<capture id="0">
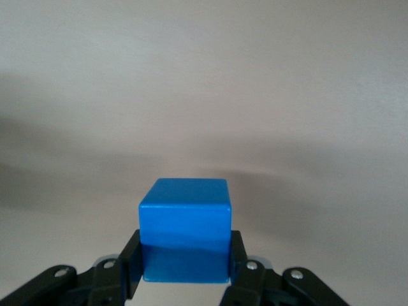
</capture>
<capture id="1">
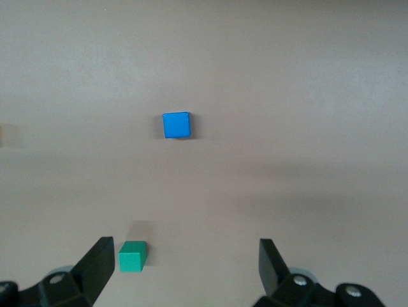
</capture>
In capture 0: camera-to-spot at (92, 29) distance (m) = 0.268
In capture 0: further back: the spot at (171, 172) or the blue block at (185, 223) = spot at (171, 172)
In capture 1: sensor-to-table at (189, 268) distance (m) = 0.605
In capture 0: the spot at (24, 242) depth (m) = 0.331
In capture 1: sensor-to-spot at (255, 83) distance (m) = 0.524
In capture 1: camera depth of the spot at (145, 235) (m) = 0.588
